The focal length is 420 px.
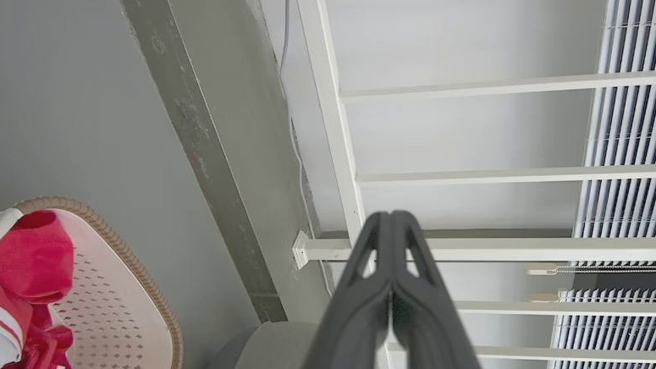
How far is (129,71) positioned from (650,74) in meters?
0.847

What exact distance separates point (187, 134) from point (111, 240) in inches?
13.64

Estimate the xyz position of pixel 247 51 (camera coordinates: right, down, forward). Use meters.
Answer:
(-0.158, -0.267, 0.855)

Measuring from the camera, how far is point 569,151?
981 mm

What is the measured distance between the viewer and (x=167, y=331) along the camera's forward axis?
1.674 ft

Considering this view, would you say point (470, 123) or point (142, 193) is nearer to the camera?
point (142, 193)

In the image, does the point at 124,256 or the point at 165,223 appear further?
the point at 165,223

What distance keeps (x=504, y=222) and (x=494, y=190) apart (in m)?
0.109

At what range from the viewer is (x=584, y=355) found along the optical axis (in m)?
1.019

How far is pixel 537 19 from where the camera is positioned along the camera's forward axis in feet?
2.794

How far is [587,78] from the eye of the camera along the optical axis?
26.21 inches

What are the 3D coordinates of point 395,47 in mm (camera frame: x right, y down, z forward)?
(160, -320, 962)

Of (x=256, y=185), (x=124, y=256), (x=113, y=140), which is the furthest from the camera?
(x=256, y=185)

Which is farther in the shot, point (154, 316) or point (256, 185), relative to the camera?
point (256, 185)

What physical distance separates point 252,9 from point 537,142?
73.5cm

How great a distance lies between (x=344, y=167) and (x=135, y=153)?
1.265 feet

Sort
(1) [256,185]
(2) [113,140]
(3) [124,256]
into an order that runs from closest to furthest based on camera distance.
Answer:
(3) [124,256], (2) [113,140], (1) [256,185]

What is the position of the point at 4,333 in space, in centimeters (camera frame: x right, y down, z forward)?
(-27.8, 12.9, 37.0)

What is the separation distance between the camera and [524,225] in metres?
1.086

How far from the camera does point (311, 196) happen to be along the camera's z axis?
1.171 metres

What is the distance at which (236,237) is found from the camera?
33.92 inches

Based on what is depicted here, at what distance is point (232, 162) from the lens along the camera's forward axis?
77.9 cm

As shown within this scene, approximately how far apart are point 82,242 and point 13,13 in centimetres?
27.6
